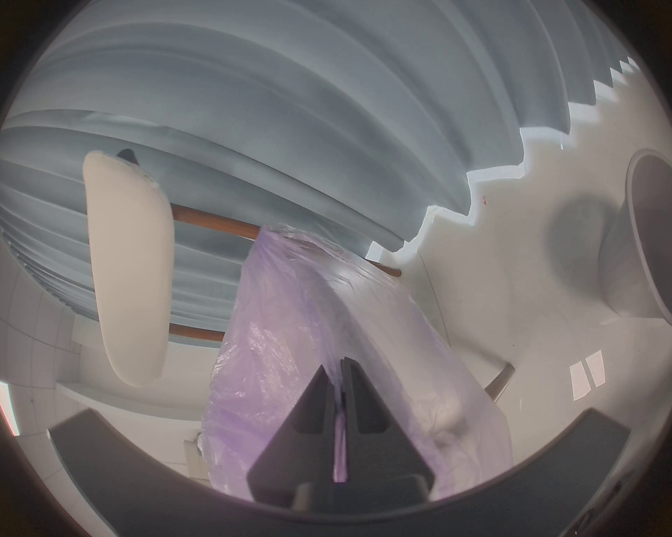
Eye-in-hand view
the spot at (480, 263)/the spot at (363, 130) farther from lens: spot at (480, 263)
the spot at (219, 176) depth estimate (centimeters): 33.2
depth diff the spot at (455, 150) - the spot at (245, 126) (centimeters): 12.1
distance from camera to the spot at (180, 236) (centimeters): 43.6
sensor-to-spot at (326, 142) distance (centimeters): 32.1
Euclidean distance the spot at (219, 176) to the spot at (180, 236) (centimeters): 25.5
